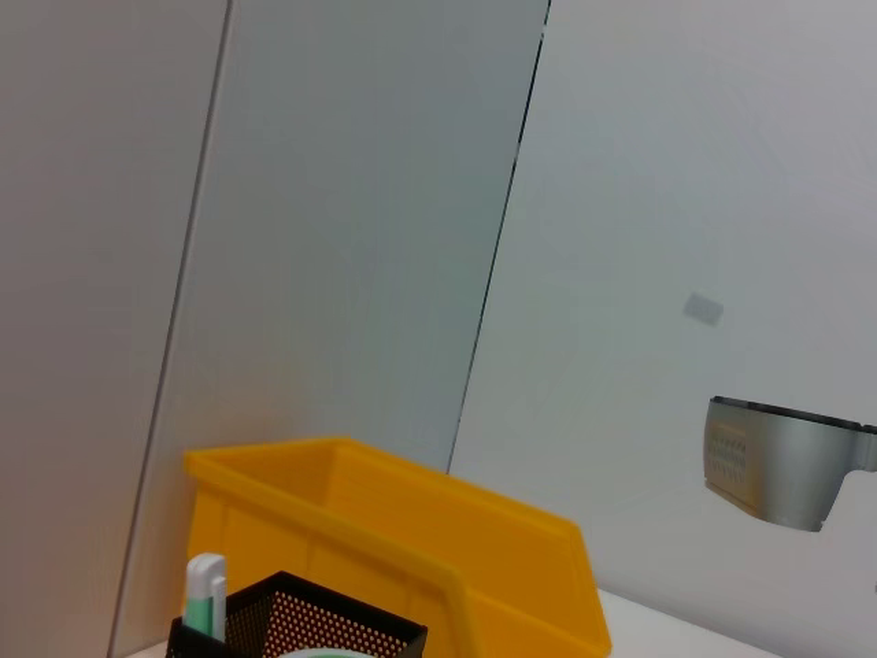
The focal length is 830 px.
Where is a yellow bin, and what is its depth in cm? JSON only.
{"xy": [391, 549], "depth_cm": 39.5}
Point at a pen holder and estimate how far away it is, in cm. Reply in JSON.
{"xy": [284, 613], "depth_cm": 35.9}
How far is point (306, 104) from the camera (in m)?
0.51
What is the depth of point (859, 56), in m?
0.68
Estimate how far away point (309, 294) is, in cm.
55.1
